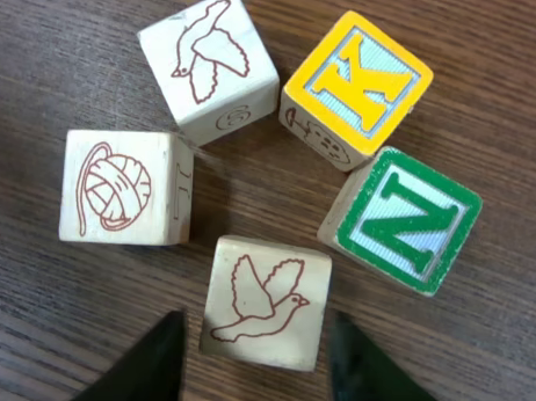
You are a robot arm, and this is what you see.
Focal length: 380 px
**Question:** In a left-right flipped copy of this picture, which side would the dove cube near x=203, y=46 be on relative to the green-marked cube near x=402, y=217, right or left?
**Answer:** right

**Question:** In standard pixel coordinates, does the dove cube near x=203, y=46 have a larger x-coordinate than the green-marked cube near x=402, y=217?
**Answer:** no

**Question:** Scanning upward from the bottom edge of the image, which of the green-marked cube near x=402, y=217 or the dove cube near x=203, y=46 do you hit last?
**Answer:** the dove cube

